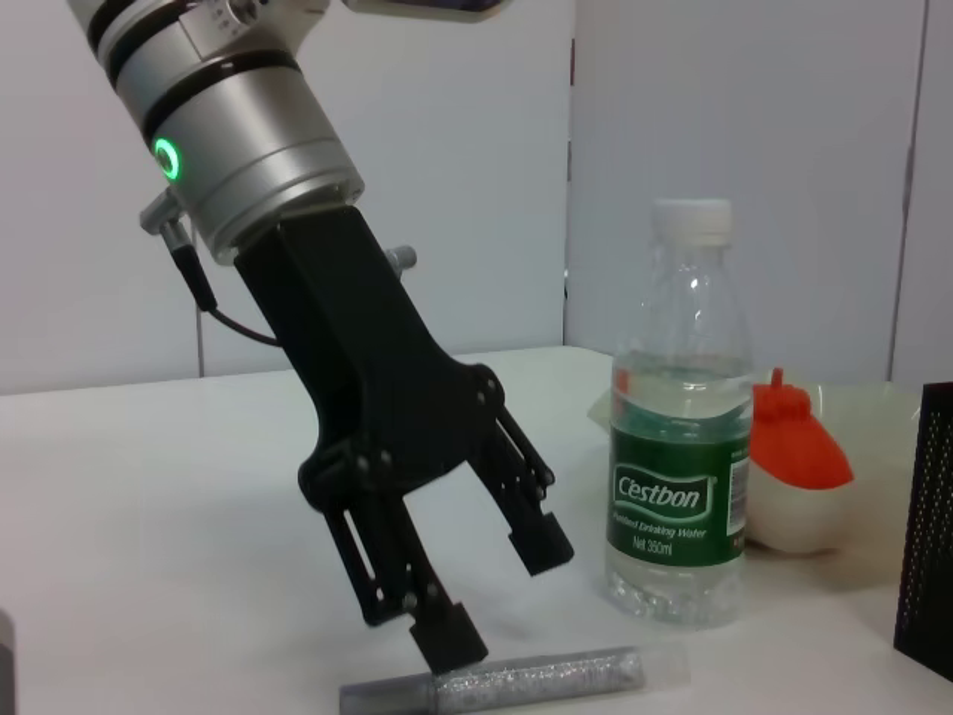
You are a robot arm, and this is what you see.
Jaw opening for the bottle located at (682,364)? [m]
about 0.056 meters
